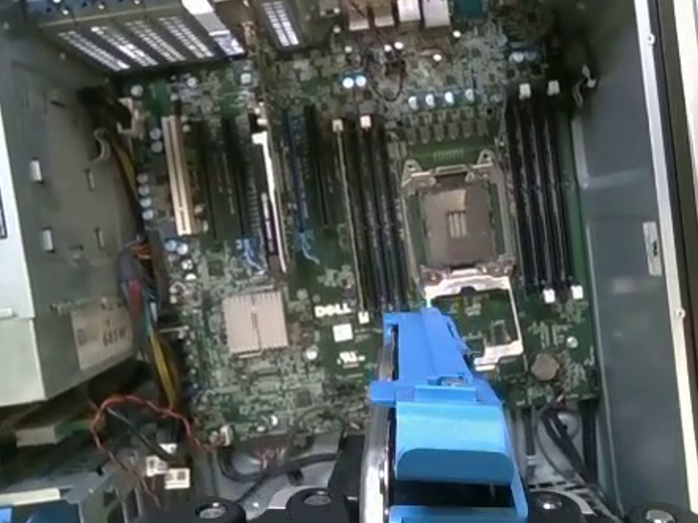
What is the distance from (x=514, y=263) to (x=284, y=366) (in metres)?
0.19

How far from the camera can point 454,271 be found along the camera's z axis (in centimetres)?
46.2

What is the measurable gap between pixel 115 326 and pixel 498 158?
29.6 centimetres

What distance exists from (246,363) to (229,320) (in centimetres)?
3.5

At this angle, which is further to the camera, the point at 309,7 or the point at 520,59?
the point at 520,59

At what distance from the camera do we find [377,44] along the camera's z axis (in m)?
0.46

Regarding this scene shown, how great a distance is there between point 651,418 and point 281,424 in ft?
0.86

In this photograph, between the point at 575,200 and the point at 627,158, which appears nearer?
the point at 627,158

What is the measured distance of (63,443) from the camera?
0.40 metres

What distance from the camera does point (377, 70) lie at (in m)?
0.46

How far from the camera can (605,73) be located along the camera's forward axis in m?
0.38

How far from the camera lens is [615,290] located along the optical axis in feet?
1.37

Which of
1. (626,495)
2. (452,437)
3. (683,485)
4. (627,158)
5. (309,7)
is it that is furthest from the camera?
(626,495)

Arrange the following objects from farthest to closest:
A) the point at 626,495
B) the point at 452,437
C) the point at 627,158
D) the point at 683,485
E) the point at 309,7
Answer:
the point at 626,495
the point at 309,7
the point at 627,158
the point at 683,485
the point at 452,437

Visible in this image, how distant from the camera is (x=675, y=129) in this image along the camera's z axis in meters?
0.32

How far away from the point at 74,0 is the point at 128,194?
15.1cm

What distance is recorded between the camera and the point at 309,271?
0.47 metres

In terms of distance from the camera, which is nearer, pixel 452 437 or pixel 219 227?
pixel 452 437

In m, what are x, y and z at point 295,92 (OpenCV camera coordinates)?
(-0.039, -0.125, 0.466)

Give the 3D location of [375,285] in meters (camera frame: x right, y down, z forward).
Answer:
(0.020, 0.018, 0.465)

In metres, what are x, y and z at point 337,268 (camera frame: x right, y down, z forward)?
(-0.008, 0.005, 0.468)

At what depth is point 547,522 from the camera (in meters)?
0.10

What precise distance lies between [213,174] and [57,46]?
0.13m
